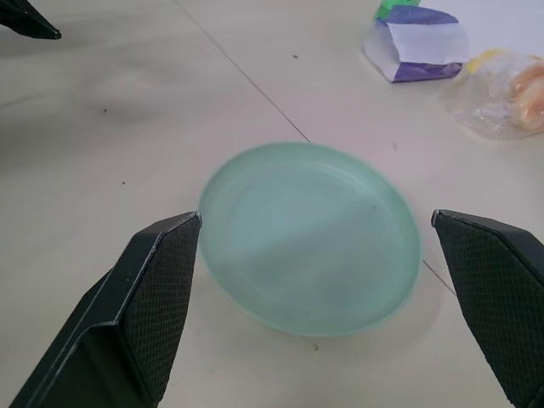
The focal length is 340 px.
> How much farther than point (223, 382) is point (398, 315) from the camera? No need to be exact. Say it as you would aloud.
Fifty-two millimetres
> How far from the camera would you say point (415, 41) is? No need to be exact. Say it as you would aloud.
Four hundred sixty-four millimetres
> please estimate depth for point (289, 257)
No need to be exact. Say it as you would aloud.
Two hundred eighty-four millimetres
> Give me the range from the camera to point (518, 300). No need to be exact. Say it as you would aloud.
Sixty-eight millimetres
